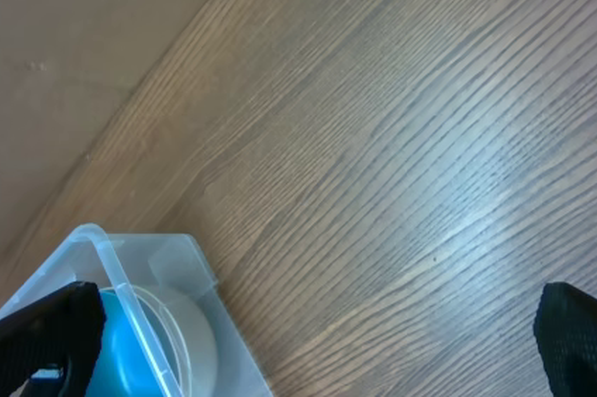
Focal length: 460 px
Along the gripper's pointing direction, how far is the fingertip plane from the container at (152,265)? Tell me briefly.
=> 320 millimetres.
How much lateral travel brings the tool tip in line with the container at (152,265)? Tell me briefly.
=> Roughly 175 millimetres to the left.
